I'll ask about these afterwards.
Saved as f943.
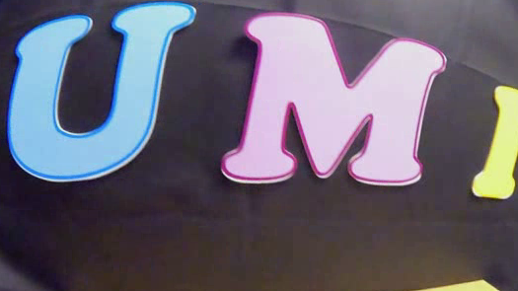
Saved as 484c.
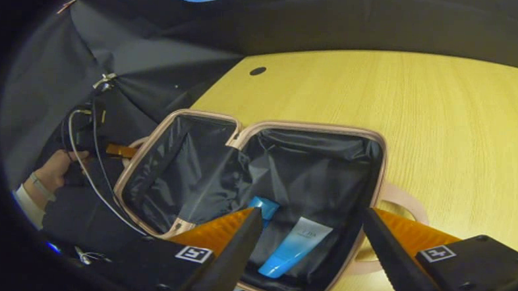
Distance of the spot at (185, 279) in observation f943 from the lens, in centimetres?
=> 58.3
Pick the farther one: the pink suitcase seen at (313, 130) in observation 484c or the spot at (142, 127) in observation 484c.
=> spot at (142, 127) in observation 484c
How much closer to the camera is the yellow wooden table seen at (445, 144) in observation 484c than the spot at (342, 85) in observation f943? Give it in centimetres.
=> 28.8
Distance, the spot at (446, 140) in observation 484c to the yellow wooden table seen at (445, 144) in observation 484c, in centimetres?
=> 1.1
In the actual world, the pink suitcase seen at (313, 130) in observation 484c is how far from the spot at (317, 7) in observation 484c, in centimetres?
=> 38.4
